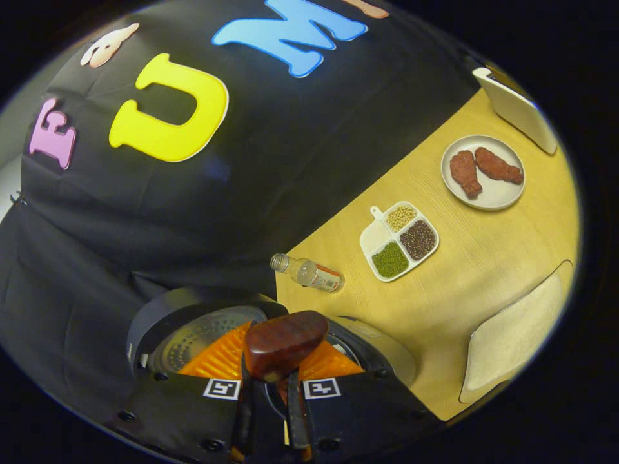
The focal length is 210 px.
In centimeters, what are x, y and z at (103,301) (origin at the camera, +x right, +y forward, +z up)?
(-76.6, 43.4, -30.8)

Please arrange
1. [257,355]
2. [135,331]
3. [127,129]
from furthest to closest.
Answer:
[127,129], [135,331], [257,355]

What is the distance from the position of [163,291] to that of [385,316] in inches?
31.35

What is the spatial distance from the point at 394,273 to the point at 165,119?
2.324 feet

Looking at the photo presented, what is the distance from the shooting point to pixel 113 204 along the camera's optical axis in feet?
1.456

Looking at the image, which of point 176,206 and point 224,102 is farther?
point 176,206

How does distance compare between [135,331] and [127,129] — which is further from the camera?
[127,129]

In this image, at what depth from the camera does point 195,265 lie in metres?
0.682

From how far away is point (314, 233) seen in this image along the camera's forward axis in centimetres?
70.4

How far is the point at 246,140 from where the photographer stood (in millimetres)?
478

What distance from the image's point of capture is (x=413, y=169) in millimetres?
499

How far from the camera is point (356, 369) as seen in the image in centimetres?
8.0

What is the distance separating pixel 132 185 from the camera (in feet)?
1.447

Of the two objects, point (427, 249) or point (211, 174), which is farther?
point (211, 174)

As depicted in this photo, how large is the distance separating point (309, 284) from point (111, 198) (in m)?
0.698

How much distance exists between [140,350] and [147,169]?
0.560 m

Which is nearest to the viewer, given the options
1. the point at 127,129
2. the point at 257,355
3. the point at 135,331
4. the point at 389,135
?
the point at 257,355

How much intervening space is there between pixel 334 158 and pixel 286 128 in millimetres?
173

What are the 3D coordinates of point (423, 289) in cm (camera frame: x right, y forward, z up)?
(23.9, 35.6, -12.7)

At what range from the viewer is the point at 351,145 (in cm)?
55.8

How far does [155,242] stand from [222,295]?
59.0 cm

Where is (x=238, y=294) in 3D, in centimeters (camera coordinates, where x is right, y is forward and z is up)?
(-7.7, 21.2, -8.1)

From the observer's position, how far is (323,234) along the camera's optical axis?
0.673 meters
